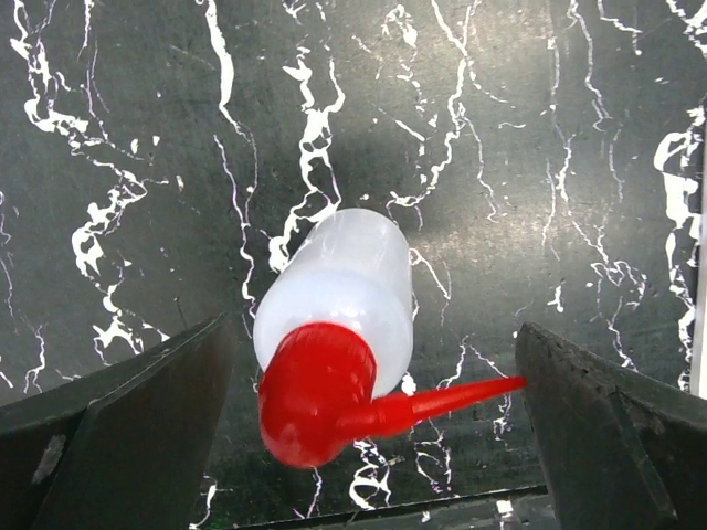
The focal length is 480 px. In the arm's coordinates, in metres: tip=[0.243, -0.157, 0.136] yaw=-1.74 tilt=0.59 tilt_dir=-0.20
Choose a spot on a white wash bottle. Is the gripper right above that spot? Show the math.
White wash bottle: at (345, 289)
Going straight down, the gripper lands at: (371, 315)
Gap right in the picture ~ -0.008 m
Gap up in the picture ~ 0.008 m
Picture right, in the arm's axes = (cos(yaw), sin(yaw)) = (cos(-1.74), sin(-1.74)) = (-0.168, -0.986)
Picture up, in the arm's axes = (-sin(yaw), cos(yaw)) = (0.986, -0.168)
Move = gap right * picture right + gap up * picture up = -0.008 * (-0.168, -0.986) + 0.008 * (0.986, -0.168) = (0.009, 0.007) m
New position = tip + move = (0.243, -0.157) + (0.009, 0.007) = (0.252, -0.150) m
Distance to move = sqrt(0.009**2 + 0.007**2) = 0.011 m
Lined up (within 0.02 m)? 0.011 < 0.02, so yes
